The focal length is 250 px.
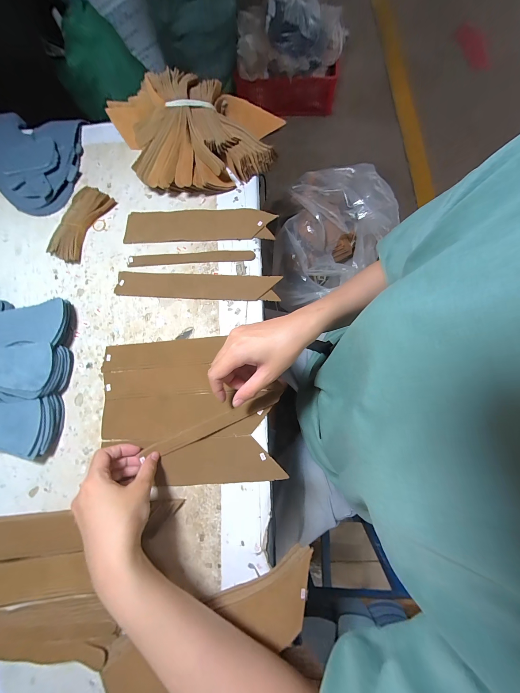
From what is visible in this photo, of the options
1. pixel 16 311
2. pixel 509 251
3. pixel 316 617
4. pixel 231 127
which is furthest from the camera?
pixel 316 617

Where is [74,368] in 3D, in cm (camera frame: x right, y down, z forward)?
(-26.4, 3.2, 35.3)

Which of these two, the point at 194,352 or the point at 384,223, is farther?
the point at 384,223

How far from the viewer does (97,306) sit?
37.3 cm

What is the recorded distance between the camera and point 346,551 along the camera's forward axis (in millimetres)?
1026

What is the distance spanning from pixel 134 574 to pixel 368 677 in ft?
0.649

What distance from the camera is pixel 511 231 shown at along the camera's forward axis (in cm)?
15.4

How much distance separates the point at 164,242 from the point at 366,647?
0.520m

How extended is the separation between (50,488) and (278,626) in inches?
12.27

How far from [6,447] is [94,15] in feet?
6.471

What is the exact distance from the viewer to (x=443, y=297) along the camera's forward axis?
0.175 meters

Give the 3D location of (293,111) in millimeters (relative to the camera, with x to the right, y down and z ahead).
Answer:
(205, -1444, 1523)

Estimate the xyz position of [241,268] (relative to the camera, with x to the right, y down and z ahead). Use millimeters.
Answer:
(-29, -118, 377)

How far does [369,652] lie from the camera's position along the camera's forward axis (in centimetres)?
21.0

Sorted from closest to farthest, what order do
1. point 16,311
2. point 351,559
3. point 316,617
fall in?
point 16,311 < point 316,617 < point 351,559

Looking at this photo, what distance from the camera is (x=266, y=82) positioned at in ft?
4.748

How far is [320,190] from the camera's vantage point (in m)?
0.620

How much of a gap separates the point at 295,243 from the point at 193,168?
27.2cm

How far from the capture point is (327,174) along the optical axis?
2.211 ft

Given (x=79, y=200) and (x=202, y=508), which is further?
(x=79, y=200)

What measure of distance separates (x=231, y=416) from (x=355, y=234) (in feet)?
1.884

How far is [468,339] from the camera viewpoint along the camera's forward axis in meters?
0.157

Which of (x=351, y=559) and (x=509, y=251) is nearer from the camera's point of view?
(x=509, y=251)
